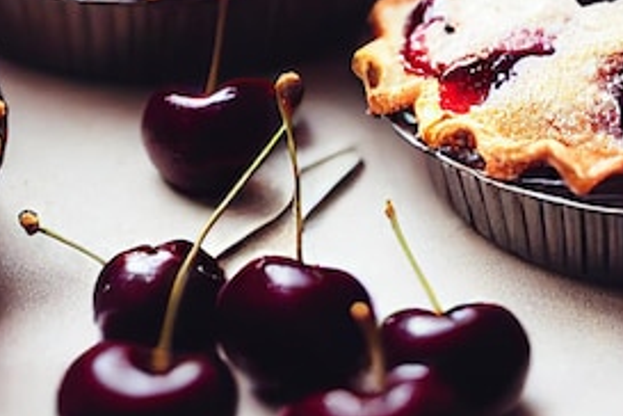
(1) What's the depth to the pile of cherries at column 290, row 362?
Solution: 45 cm
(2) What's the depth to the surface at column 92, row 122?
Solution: 54 cm
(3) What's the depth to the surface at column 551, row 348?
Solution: 47 cm
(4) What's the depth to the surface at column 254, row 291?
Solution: 45 cm
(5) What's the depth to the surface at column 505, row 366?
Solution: 44 cm
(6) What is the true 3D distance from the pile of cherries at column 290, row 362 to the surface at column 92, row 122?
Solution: 11 cm
